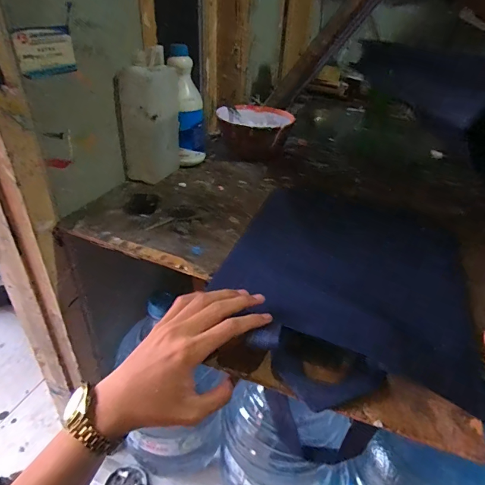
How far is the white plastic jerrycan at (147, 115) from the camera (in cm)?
64.9
